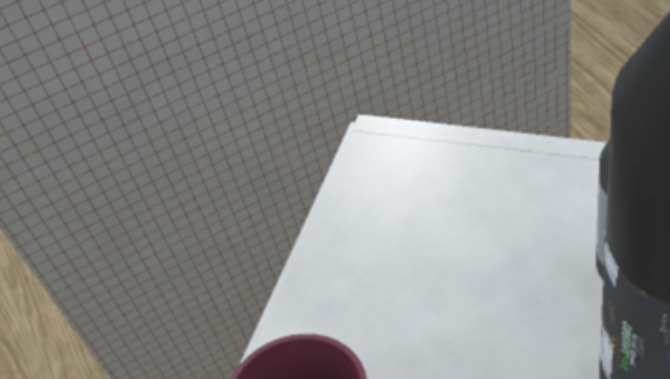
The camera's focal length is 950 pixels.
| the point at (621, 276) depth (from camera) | 40.0 cm |
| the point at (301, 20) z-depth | 116.1 cm |
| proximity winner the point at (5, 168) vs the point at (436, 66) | the point at (5, 168) |
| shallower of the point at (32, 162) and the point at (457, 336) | the point at (457, 336) |
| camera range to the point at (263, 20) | 113.6 cm |
